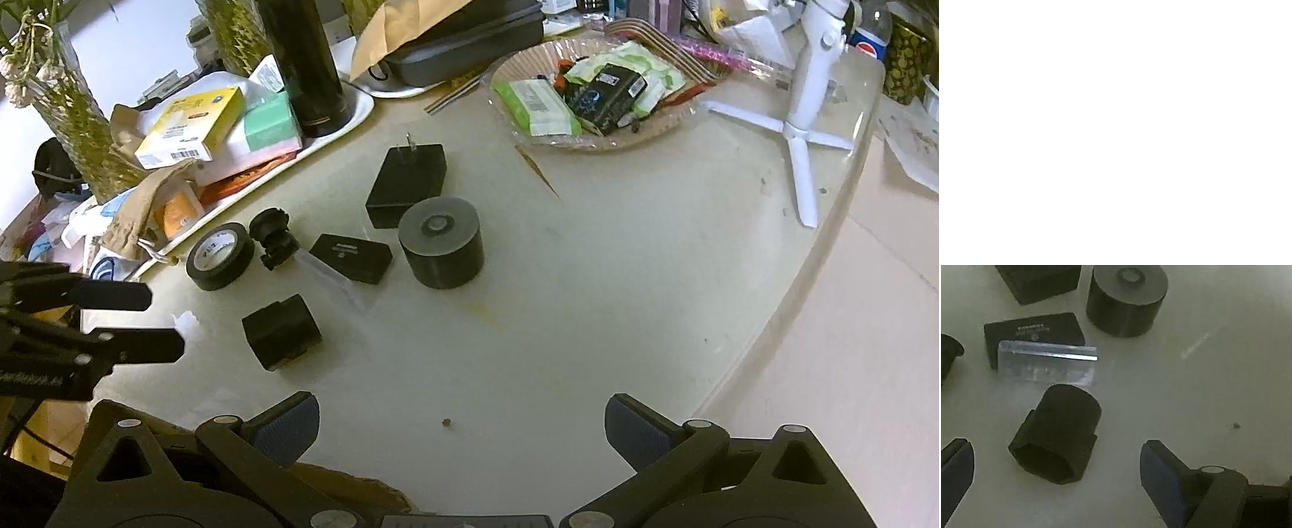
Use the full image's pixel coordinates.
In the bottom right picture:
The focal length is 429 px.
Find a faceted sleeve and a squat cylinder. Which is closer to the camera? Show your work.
Faceted sleeve: at (1058, 433), depth ≈ 23.1 cm
Squat cylinder: at (1127, 292), depth ≈ 30.7 cm
Depths: 23.1 < 30.7
Closer: faceted sleeve
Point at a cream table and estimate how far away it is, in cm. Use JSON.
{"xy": [1234, 324], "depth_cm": 35.6}
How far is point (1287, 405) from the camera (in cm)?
30.8
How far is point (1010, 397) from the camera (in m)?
0.289
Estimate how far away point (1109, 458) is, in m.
0.269
